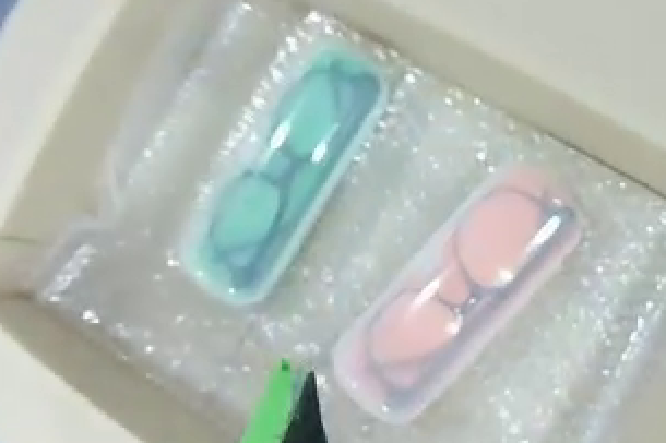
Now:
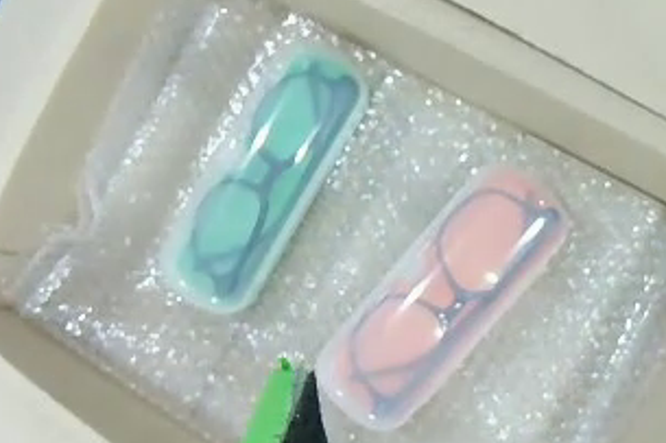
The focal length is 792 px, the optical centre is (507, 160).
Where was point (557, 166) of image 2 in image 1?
[574, 166]
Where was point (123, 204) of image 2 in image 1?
[143, 195]
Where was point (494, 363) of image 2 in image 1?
[507, 359]
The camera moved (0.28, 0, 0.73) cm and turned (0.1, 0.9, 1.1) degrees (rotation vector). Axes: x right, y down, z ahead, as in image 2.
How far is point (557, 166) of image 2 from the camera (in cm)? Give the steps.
Same point in image 1: (574, 166)
Lens distortion: small
With the camera's turn undone = (574, 166) rotated by (-0.1, -0.9, -1.1) degrees = (562, 166)
Shift in x = 562 - 557 = 5 px, too small to triangulate
Depth ≈ 45.2 cm
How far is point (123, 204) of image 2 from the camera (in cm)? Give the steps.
Same point in image 1: (143, 195)
Lens distortion: too large to triangulate
Depth ≈ 45.5 cm
